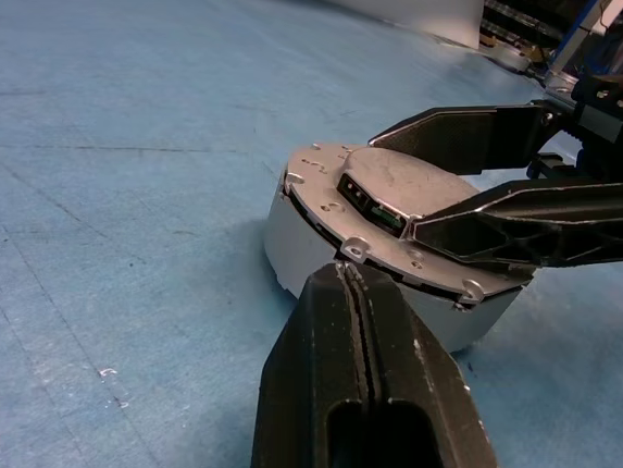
I'd like to know how much farther the spot at (260, 143) is than the motor housing seen at (306, 250) from where the camera is. (in centimetres) Tell me briefly.
Approximately 9.9 centimetres.
Tell me: the spot at (322, 315) or the spot at (219, 101), which is nearer the camera? Tell me briefly.
The spot at (322, 315) is closer.
Tell me: the spot at (582, 213) or the spot at (409, 325), which is nearer the camera? Tell me briefly.
It's the spot at (409, 325).
What's the distance to the spot at (60, 324) from the camera position, in centimetres? Tell me briefly.
Its depth is about 11.0 centimetres.
How far does the spot at (256, 305) lie from the point of view of this shot, in centimetres? Tell me briefly.
That's 14.1 centimetres.
